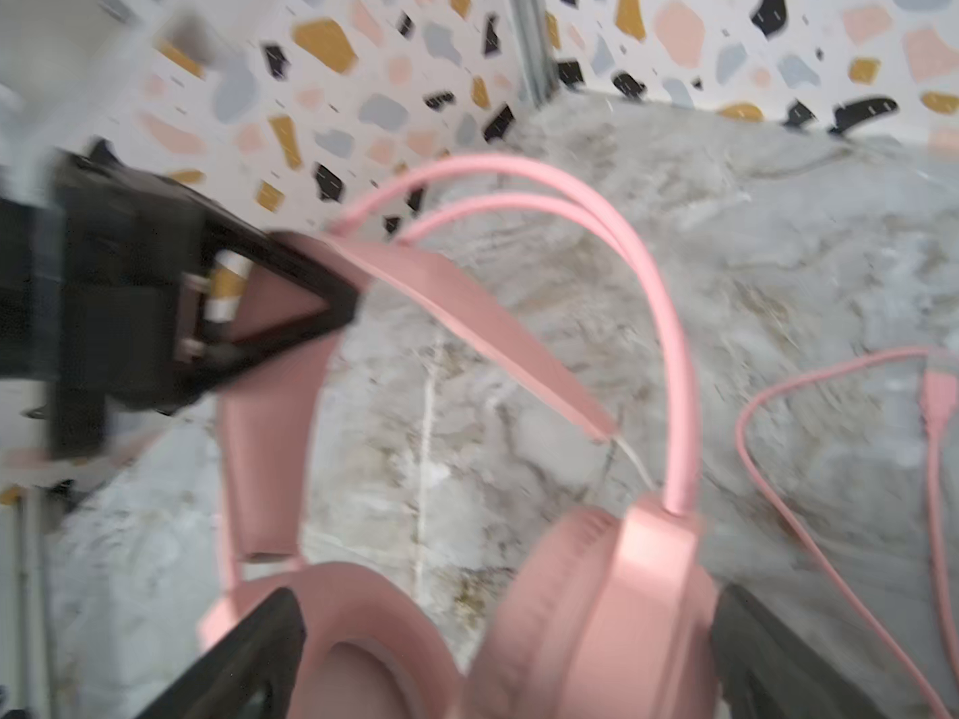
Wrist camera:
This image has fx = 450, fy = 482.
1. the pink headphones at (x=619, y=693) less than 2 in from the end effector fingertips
Yes.
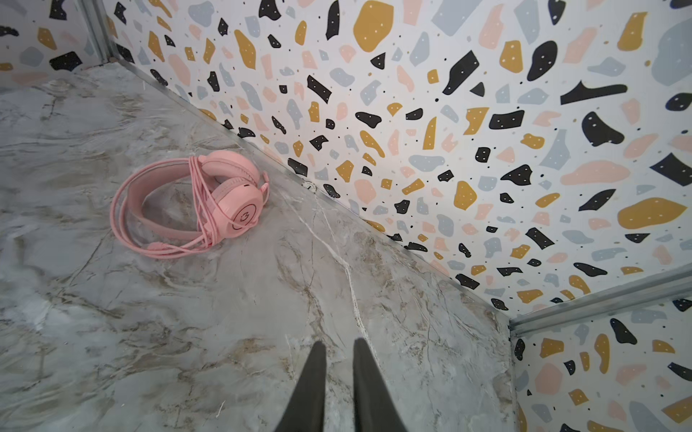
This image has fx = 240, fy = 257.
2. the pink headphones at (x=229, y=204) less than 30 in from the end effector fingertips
Yes.
